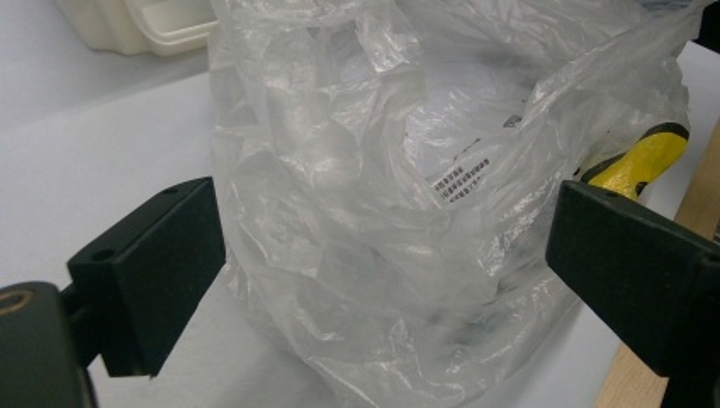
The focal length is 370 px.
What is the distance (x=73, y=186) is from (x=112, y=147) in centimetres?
2.9

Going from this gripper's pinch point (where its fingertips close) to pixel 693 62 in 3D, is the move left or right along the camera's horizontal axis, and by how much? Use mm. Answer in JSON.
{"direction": "right", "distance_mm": 317}

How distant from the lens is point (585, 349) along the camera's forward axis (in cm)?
16.7

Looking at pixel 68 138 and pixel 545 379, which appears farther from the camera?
pixel 68 138

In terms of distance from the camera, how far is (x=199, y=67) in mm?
244

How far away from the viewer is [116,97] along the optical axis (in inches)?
8.50

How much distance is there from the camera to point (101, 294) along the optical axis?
64 millimetres

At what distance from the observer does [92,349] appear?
0.065 meters

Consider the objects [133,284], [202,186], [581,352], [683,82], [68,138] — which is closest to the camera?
[133,284]

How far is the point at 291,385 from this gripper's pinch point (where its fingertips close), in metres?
0.082

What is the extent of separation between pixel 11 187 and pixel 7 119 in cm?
5.0

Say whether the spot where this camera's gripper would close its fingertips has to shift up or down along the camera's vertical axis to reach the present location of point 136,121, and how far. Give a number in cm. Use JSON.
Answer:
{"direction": "up", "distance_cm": 4.9}

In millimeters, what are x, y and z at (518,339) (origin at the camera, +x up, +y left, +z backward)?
(-43, -50, -116)

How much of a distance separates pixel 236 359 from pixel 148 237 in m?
0.091

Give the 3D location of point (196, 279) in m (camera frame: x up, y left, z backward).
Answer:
(-0.018, 0.039, -0.088)

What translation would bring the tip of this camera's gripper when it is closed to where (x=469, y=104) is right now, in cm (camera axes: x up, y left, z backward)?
(7.1, -6.6, -14.3)

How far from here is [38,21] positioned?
0.810ft

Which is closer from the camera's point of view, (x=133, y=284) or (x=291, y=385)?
(x=133, y=284)

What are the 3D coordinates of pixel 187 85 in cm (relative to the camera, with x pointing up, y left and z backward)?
(7.5, 10.9, -23.2)

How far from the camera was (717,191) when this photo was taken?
0.840 ft

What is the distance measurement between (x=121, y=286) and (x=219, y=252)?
0.037m

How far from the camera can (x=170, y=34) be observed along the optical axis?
0.231 metres

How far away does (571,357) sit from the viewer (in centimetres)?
16.4

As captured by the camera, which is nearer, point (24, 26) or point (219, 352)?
point (219, 352)

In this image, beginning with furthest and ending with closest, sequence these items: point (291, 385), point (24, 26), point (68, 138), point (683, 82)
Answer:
point (683, 82)
point (24, 26)
point (68, 138)
point (291, 385)

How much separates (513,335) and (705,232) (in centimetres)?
20.3
